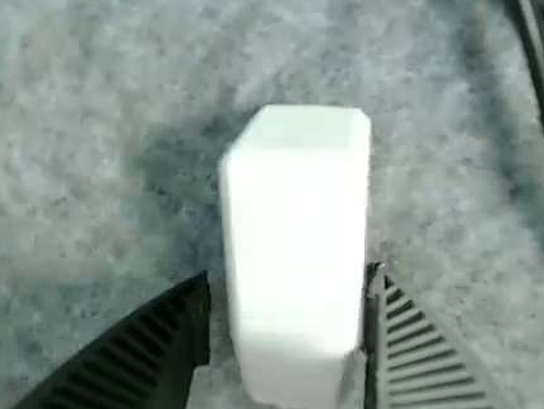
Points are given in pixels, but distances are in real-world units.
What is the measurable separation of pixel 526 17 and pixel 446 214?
0.146 ft

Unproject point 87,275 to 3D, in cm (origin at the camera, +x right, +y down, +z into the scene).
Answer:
(-4.7, 1.8, 14.5)

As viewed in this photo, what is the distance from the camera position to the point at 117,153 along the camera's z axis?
0.13 meters

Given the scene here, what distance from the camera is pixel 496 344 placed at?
0.456 ft

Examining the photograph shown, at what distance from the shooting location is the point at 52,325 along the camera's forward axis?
151 millimetres

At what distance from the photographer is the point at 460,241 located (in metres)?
0.13

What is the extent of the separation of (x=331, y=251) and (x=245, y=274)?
17mm

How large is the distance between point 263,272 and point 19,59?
0.08 metres

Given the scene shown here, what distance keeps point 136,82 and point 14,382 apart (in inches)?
3.65

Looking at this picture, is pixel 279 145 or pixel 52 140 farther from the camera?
pixel 52 140

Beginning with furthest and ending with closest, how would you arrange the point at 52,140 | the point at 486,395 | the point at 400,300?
the point at 52,140 > the point at 400,300 > the point at 486,395

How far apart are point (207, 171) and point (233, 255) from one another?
34 mm

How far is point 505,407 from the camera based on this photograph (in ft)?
0.28

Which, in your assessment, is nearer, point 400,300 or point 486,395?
point 486,395

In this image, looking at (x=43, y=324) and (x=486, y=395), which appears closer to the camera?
(x=486, y=395)

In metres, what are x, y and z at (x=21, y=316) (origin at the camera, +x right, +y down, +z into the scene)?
(-0.067, 0.030, 0.151)

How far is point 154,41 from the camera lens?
0.13 meters

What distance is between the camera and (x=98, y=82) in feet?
0.42

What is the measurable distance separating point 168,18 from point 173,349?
7.0 cm

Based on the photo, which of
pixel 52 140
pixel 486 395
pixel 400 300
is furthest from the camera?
pixel 52 140

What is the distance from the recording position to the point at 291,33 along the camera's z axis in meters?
0.12

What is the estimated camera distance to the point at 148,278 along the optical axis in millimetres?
144

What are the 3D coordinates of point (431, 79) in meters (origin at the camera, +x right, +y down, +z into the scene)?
(0.033, -0.026, 0.122)
